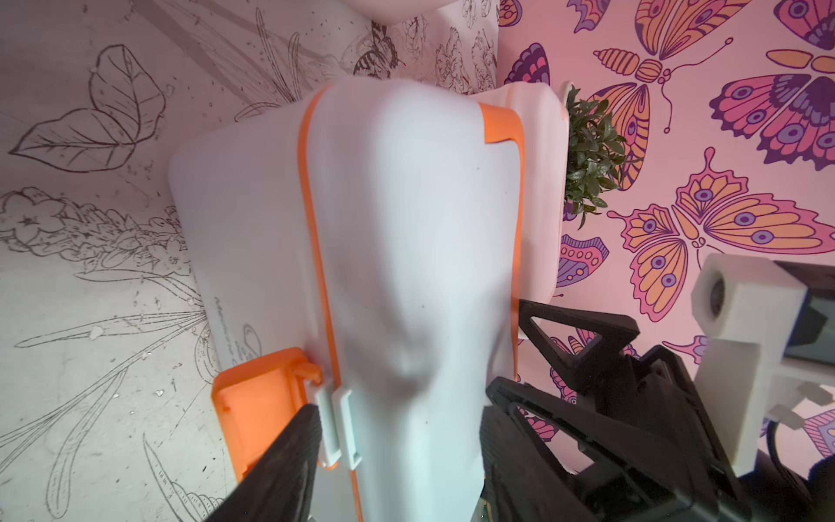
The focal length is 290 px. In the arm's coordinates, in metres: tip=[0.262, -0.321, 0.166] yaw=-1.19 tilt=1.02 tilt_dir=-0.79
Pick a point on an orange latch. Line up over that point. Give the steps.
Orange latch: at (252, 397)
Where the gripper would land: (388, 414)
Offset right in the picture ≈ -0.025 m
Offset up in the picture ≈ 0.006 m
Picture right, in the arm's axes = (cos(yaw), sin(yaw)) = (cos(-1.19), sin(-1.19)) = (0.372, -0.928)
Picture up, in the arm's axes = (-sin(yaw), cos(yaw)) = (0.928, 0.372)
Move = offset right × picture right + offset up × picture up = -0.025 × (0.372, -0.928) + 0.006 × (0.928, 0.372) = (-0.004, 0.025) m
Target = tip + move = (0.262, -0.321) + (-0.004, 0.025) = (0.258, -0.296) m
Length of the move = √((-0.004)² + 0.025²) = 0.025 m
Lined up already (within 0.02 m)? 0.025 ≥ 0.02, so no
